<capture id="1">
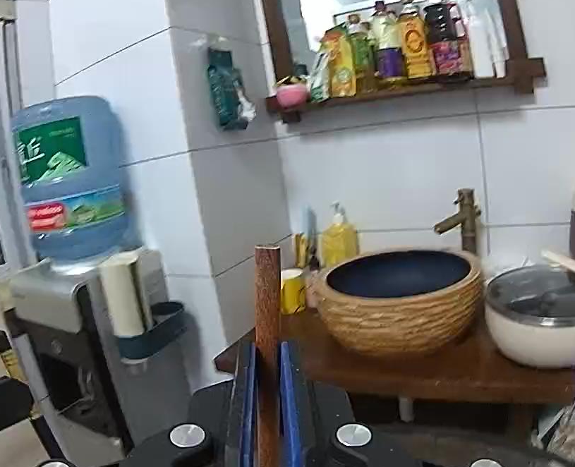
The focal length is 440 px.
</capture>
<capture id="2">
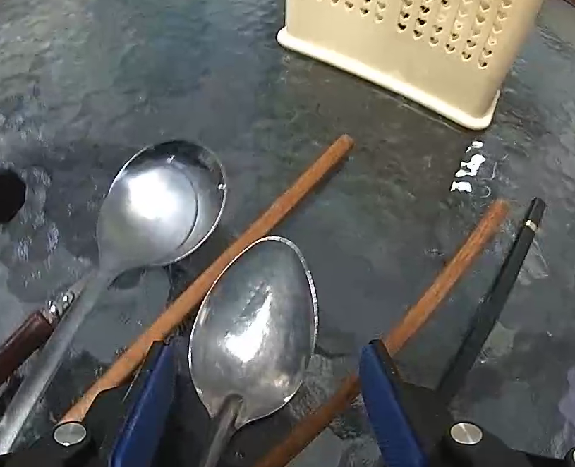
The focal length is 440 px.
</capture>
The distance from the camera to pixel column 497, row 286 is 15 cm.
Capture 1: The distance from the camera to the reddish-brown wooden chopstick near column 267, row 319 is 12 cm.
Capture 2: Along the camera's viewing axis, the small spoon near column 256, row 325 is 12 cm out.
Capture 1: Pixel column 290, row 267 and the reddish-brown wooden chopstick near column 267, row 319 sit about 117 cm from each other.
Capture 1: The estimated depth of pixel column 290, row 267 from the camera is 130 cm.
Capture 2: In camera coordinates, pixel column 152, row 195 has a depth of 14 cm.
